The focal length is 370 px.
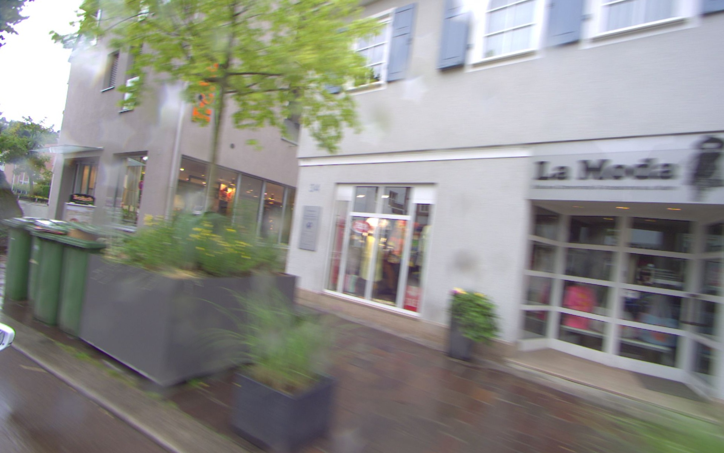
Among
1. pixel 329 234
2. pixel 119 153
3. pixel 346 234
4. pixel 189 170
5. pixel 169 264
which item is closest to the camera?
pixel 169 264

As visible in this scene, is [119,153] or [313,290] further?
[119,153]

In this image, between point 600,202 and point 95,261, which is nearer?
point 95,261

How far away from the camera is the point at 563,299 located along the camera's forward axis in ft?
21.5

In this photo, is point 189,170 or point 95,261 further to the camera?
point 189,170

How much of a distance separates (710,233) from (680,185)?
1493 mm

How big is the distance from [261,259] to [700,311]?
5729mm

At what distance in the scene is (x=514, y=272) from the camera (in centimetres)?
521

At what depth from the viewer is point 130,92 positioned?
391 centimetres

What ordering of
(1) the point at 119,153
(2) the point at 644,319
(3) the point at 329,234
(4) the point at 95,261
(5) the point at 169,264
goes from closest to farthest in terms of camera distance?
(5) the point at 169,264 → (4) the point at 95,261 → (2) the point at 644,319 → (3) the point at 329,234 → (1) the point at 119,153

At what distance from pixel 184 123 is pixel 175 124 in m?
0.31

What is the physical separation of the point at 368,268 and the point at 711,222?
16.9ft

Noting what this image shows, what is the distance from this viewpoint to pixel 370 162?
278 inches

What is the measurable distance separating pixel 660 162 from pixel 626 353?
3892mm

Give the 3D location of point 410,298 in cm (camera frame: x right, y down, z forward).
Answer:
(82, 104, 648)

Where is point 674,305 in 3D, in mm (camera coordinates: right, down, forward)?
(5499, 1173, 6574)

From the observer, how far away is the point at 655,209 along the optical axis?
15.3ft

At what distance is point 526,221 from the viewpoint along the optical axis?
17.1ft

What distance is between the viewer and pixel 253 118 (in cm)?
373

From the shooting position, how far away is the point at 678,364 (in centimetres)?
621

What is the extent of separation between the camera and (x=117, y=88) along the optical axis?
12.7 ft

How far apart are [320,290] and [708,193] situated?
601cm

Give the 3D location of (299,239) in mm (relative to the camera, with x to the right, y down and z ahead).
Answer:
(-1404, 70, 8112)
